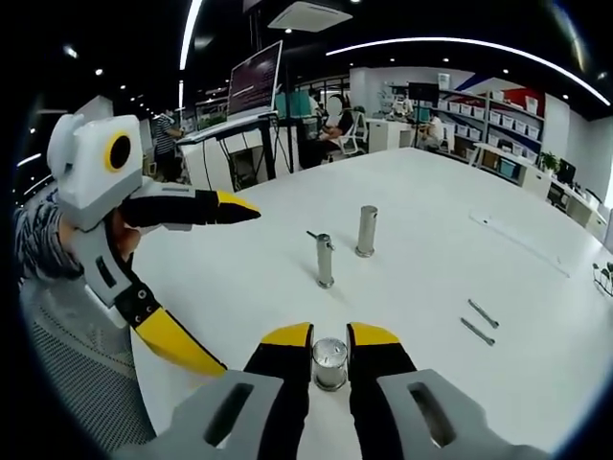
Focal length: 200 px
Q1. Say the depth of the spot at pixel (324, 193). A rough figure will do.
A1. 0.42 m

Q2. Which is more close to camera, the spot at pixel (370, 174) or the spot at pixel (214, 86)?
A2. the spot at pixel (370, 174)

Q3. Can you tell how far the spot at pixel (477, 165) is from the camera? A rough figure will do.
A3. 2.93 m

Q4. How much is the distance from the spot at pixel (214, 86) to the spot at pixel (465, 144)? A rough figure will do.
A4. 6.19 m

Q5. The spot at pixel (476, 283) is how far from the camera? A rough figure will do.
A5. 0.20 m

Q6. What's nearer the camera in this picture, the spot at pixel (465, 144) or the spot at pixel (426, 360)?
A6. the spot at pixel (426, 360)

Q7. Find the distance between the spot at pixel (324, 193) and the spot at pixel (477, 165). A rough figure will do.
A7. 4.20 m

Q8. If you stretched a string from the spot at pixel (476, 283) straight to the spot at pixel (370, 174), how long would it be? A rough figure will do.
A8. 0.40 m

